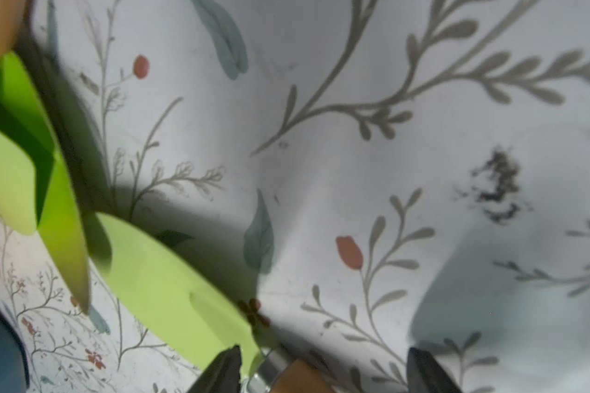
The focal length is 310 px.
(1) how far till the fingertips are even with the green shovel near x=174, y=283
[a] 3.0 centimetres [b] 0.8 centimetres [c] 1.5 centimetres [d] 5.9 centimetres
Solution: [a]
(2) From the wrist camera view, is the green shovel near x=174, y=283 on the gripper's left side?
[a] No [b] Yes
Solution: [b]
